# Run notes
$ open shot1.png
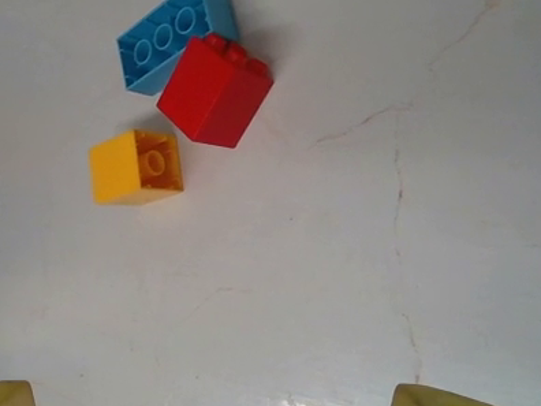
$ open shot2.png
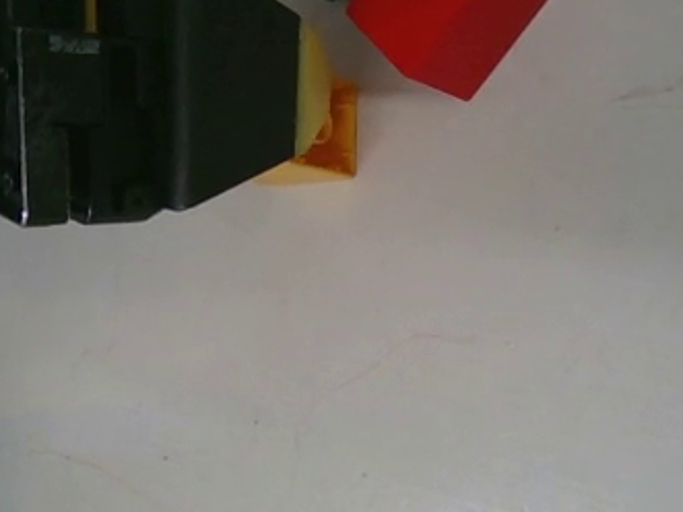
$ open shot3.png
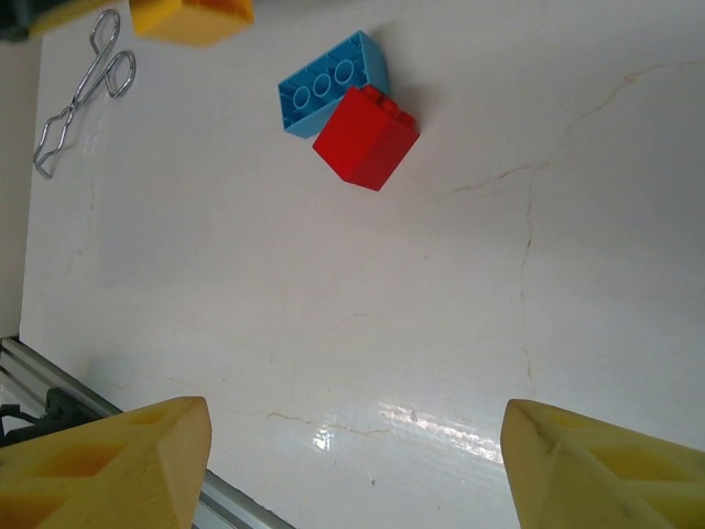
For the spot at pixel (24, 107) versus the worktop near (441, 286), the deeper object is the spot at pixel (24, 107).
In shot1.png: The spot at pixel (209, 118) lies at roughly 9.5 in from the camera.
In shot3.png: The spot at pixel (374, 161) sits 8.7 in from the camera.
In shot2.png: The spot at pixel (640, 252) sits 8.0 in from the camera.
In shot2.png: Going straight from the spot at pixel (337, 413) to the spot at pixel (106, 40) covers 5.5 in.
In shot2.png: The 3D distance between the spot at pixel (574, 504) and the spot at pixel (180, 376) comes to 6.6 in.
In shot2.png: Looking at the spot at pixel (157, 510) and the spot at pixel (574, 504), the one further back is the spot at pixel (157, 510).
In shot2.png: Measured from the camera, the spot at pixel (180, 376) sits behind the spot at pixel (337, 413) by 2.1 in.
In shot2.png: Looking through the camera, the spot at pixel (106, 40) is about 7.1 in away.
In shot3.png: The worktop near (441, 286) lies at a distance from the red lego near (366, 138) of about 3.3 in.
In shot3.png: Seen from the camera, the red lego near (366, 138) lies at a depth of 8.3 in.
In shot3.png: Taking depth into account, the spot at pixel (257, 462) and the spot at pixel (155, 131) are 11.7 in apart.
